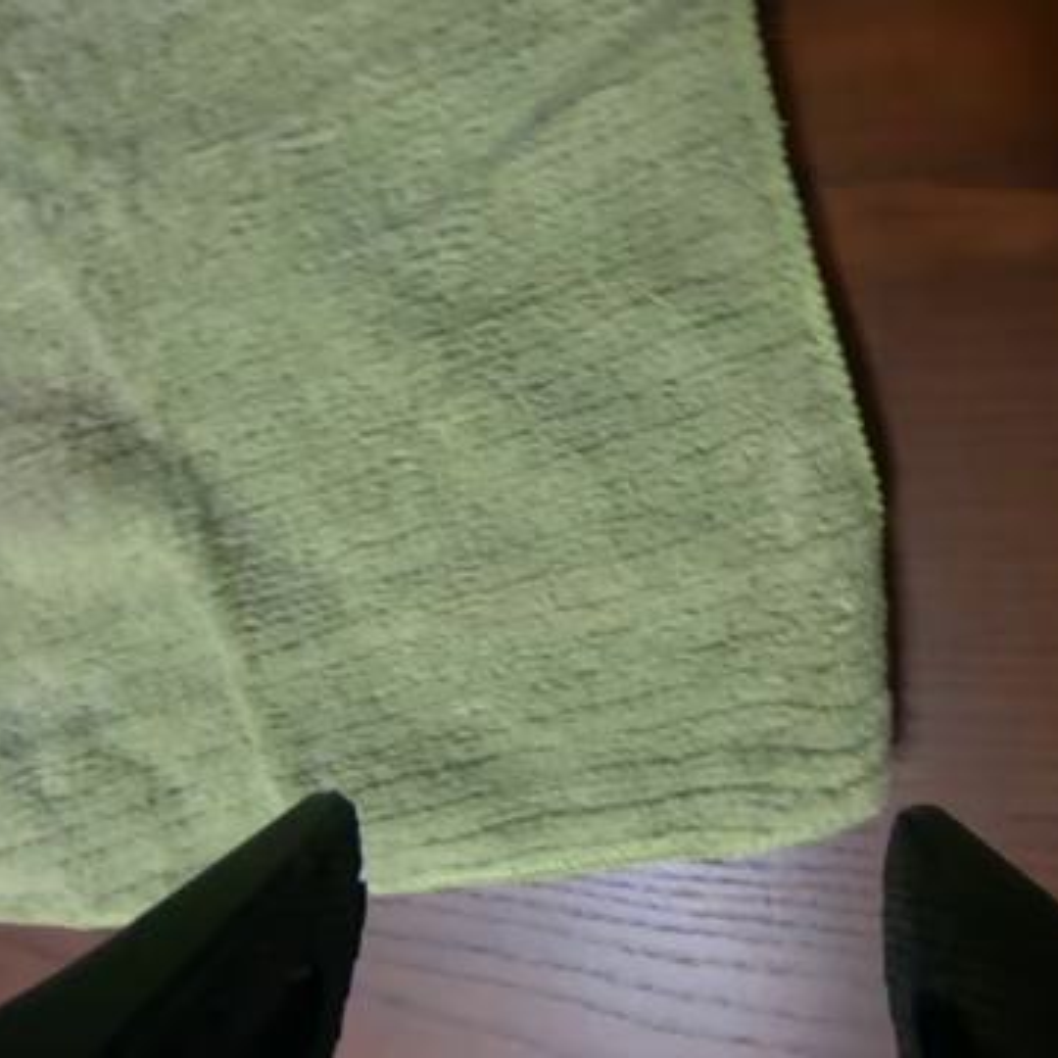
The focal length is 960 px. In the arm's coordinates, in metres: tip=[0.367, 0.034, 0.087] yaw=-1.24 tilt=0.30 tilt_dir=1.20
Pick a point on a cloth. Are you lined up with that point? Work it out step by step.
Cloth: pixel (280, 459)
Where the gripper would land: (737, 589)
Error right in the image ~ -0.101 m
Error up in the image ~ 0.021 m
Image right, in the arm's axes = (cos(yaw), sin(yaw)) = (cos(-1.24), sin(-1.24)) = (0.325, -0.946)
Image up, in the arm's axes = (-sin(yaw), cos(yaw)) = (0.946, 0.325)
Move = error right * image right + error up * image up = -0.101 * (0.325, -0.946) + 0.021 * (0.946, 0.325) = (-0.013, 0.102) m
Target = tip + move = (0.367, 0.034) + (-0.013, 0.102) = (0.354, 0.136) m
Distance to move = sqrt((-0.013)**2 + 0.102**2) = 0.103 m
Lined up (within 0.02 m)? 0.103 >= 0.02, so no
